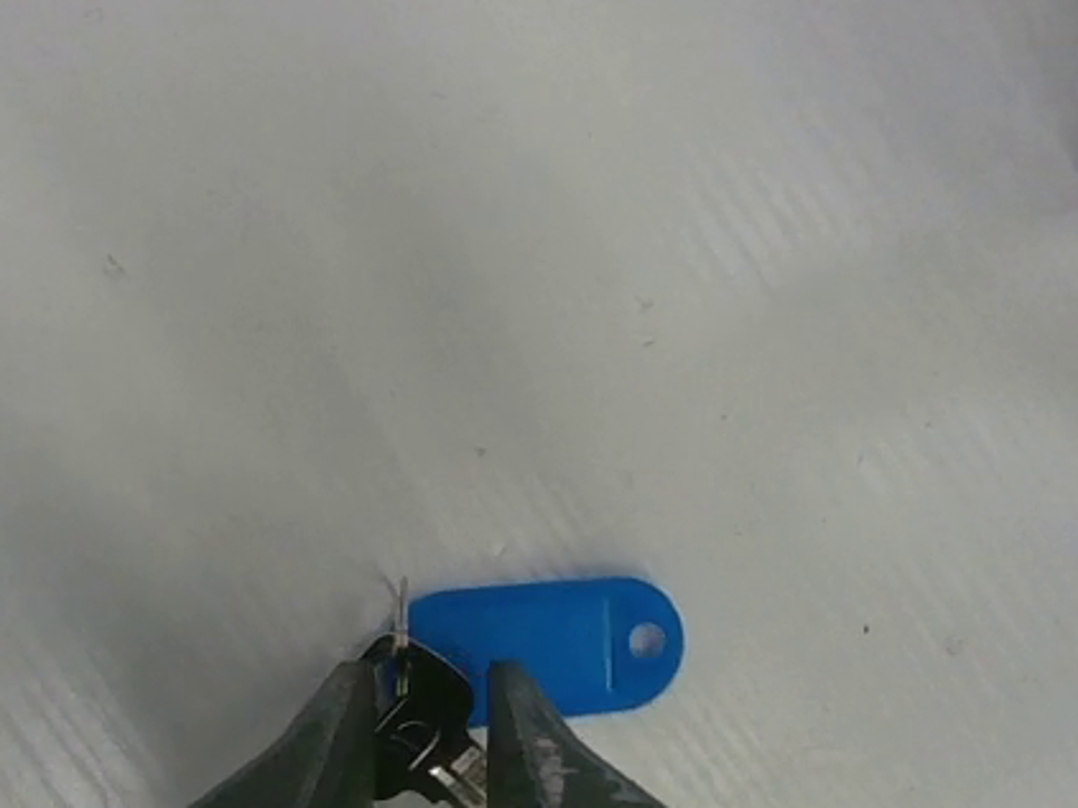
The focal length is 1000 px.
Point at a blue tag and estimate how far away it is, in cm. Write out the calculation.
Location: (600, 643)
Edge pixels: (448, 659), (681, 637)
Size in the image = sqrt((681 - 448)**2 + (659 - 637)**2) = 234 px
Physical size ~ 3.8 cm
Depth = focal length * physical size / size in the image = 1000 * 3.8 / 234 = 16.2 cm
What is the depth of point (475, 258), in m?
0.159
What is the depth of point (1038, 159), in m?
0.179
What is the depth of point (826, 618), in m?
0.168
